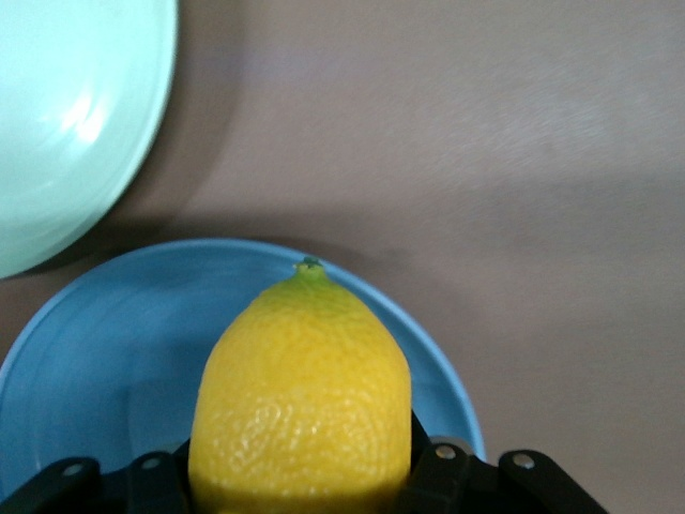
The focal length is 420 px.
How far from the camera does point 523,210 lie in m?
0.16

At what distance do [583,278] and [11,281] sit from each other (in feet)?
0.79

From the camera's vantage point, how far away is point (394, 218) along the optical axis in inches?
6.46

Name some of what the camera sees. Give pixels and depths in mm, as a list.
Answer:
- blue plate [96, 343]: 167 mm
- lemon [303, 396]: 99 mm

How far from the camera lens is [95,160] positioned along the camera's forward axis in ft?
0.50

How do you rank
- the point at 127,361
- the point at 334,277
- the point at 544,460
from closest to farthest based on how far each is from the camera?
the point at 544,460
the point at 334,277
the point at 127,361

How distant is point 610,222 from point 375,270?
9.3cm

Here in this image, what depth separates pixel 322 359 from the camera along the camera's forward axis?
10.5cm

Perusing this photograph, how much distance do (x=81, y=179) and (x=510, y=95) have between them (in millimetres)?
163

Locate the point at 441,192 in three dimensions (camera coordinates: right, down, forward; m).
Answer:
(0.037, -0.026, 0.161)

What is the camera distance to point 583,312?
0.17 m

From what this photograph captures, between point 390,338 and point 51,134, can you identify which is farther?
point 51,134

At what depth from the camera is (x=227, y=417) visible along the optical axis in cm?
9.8

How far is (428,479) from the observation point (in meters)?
0.10

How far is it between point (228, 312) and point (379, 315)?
0.06 meters

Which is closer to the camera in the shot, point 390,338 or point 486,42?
point 390,338

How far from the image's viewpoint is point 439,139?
158 millimetres

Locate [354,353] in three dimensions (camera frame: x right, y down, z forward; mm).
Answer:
(3, 25, 108)
